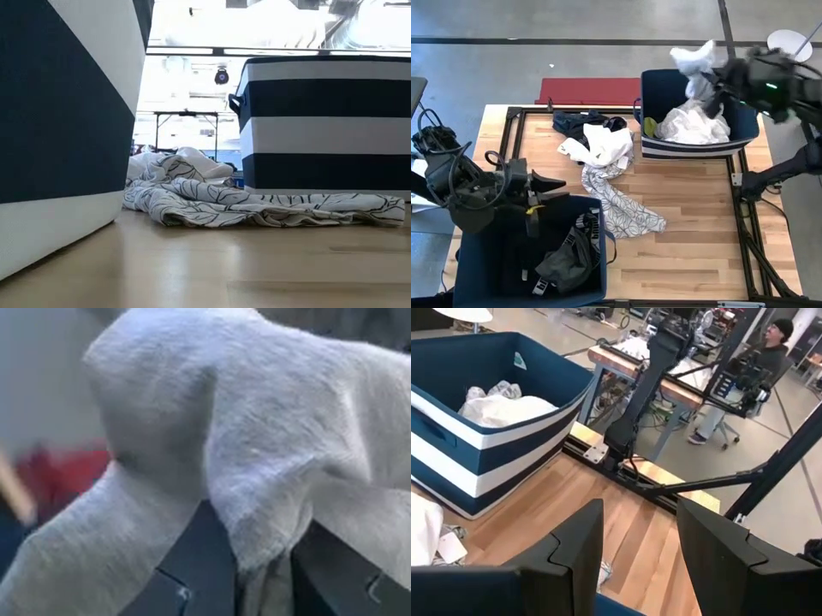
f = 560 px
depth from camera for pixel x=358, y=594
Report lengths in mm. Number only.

69

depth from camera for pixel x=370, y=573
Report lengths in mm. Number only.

75

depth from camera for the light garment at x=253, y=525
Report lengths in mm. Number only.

90

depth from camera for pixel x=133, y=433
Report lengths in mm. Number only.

127

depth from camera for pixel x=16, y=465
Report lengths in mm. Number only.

1696

